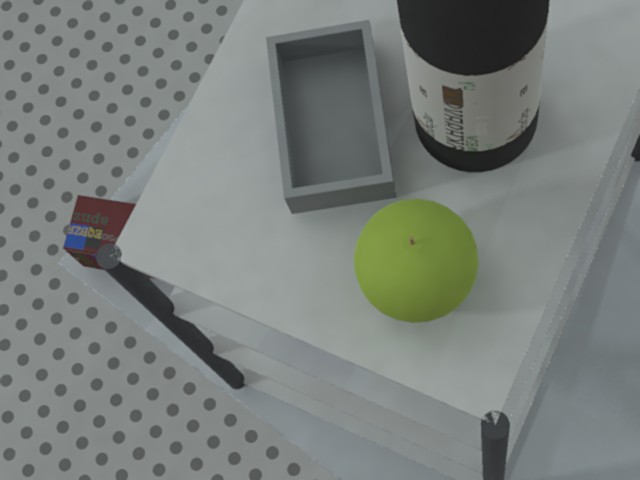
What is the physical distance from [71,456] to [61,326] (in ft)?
0.80

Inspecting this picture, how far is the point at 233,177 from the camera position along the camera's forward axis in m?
0.85

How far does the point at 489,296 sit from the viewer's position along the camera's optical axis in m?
0.80

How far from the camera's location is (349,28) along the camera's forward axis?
84.0 cm

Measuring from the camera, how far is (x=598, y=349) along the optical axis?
123.7cm

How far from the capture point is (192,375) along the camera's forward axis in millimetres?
2142

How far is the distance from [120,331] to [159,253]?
137.8 cm

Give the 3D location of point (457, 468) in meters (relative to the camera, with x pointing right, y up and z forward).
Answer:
(0.141, -0.235, 1.211)

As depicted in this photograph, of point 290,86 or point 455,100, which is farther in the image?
point 290,86

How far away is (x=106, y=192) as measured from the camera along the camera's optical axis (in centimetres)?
227.9

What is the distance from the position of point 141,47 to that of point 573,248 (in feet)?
5.15

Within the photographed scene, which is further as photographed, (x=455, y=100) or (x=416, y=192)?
(x=416, y=192)

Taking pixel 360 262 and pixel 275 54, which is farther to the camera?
pixel 275 54

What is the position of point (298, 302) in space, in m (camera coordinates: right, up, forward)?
(-0.015, -0.043, 0.817)

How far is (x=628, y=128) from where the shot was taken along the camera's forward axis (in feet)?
3.22

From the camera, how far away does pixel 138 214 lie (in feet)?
2.80

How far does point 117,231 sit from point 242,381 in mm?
211
